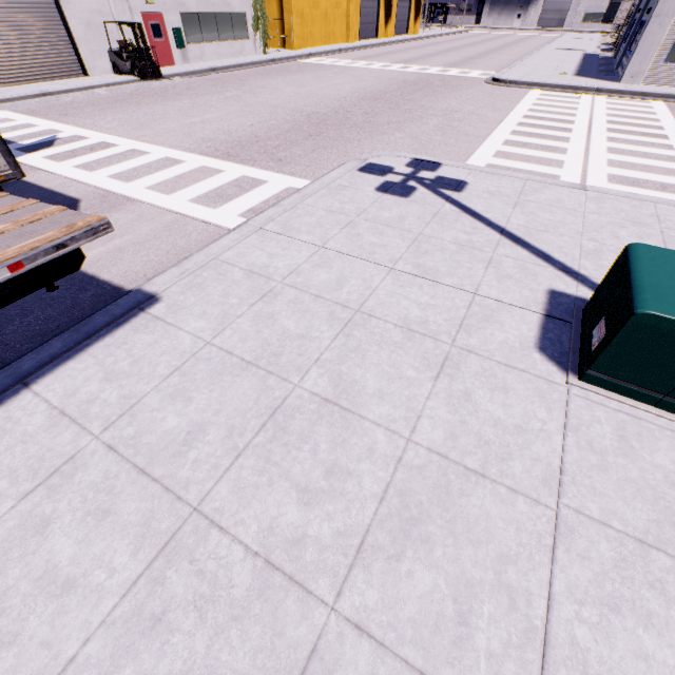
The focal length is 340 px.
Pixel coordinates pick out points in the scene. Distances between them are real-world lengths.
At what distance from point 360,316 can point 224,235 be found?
11.2 ft

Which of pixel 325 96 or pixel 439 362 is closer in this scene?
pixel 439 362

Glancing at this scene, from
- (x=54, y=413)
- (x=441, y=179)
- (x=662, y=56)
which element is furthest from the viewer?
(x=662, y=56)

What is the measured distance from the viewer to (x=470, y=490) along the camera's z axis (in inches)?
110

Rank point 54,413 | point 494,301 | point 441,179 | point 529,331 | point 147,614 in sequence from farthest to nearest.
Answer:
point 441,179 > point 494,301 > point 529,331 > point 54,413 > point 147,614

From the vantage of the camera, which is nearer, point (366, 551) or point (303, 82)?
point (366, 551)

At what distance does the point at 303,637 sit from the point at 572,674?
1628 mm

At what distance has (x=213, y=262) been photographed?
17.1ft

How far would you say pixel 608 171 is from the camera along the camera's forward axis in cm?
909

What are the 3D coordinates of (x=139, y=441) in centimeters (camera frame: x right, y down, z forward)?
(-180, 95, 307)

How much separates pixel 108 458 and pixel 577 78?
27.7m

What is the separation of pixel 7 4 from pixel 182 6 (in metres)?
9.37

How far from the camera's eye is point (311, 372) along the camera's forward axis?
144 inches

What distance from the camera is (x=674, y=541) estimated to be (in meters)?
2.53

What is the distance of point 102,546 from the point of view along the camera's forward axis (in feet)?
8.11

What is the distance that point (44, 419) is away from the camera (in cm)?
322

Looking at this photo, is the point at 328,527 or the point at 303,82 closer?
the point at 328,527

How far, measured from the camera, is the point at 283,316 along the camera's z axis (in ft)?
14.2

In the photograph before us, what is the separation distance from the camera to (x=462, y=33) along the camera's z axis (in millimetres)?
56406

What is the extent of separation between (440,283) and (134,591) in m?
4.60

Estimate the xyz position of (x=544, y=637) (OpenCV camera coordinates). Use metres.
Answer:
(1.32, 1.90, 2.14)

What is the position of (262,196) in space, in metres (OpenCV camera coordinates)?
(-1.70, -3.17, 7.61)

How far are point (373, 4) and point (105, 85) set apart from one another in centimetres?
3661
